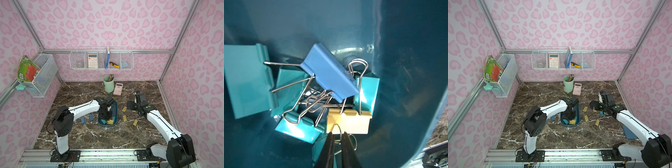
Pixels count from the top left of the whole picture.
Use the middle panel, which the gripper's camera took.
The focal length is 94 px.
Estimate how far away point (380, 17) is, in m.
0.09
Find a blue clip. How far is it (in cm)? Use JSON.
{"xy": [330, 72], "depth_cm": 7.7}
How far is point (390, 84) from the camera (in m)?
0.10
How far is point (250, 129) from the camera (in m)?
0.09
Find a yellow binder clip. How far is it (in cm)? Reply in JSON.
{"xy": [349, 123], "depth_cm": 10.8}
